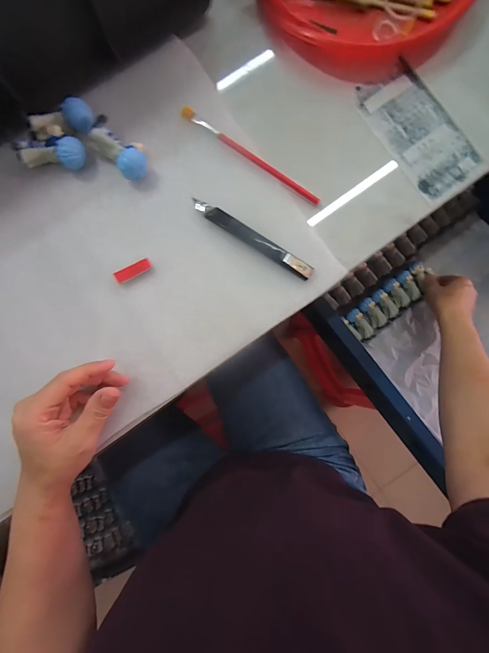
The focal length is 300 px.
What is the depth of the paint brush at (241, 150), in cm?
31.1
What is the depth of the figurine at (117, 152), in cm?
29.5
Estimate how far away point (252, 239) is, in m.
0.298
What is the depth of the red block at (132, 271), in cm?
29.8
